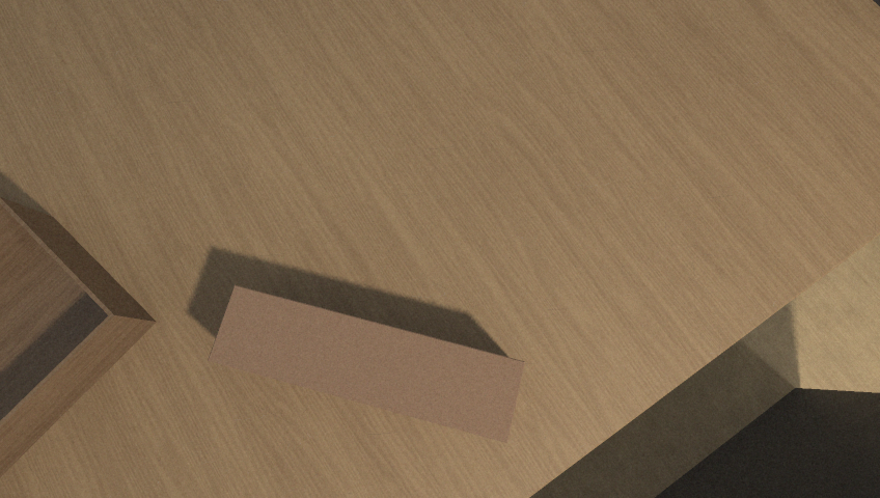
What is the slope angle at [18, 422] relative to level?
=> approx. 90°
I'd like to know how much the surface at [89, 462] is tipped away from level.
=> approx. 0°
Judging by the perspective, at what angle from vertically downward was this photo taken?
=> approx. 13°
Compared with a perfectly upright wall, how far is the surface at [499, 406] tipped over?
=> approx. 90°
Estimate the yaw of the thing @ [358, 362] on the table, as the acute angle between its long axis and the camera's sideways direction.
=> approx. 15°
